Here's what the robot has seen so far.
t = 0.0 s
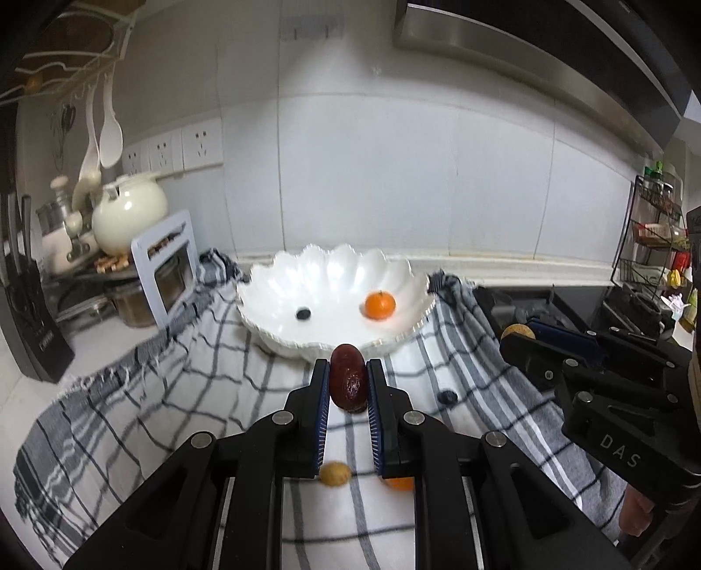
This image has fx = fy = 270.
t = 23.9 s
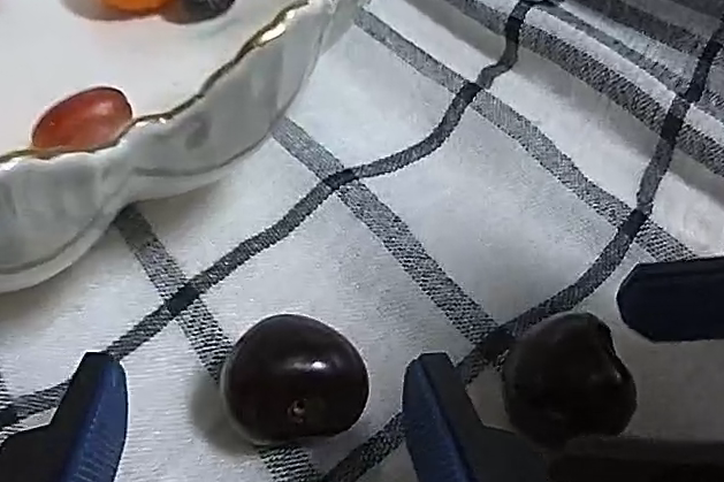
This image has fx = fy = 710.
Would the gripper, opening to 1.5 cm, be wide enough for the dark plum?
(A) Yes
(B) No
B
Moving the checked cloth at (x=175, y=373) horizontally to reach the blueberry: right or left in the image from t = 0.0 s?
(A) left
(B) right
B
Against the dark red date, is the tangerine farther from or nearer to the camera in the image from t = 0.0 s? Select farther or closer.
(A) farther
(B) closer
A
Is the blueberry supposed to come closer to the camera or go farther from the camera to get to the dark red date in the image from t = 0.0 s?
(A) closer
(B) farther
A
